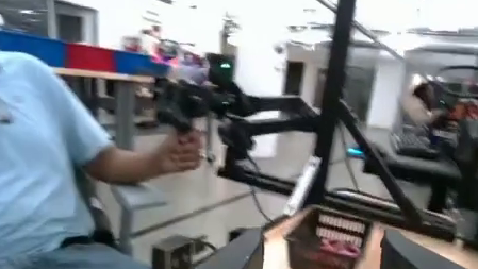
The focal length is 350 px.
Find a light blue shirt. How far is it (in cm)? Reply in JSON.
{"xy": [15, 205], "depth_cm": 67.8}
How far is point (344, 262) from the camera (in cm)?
46.0
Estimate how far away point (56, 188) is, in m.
0.75
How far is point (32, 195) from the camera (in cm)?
70.6
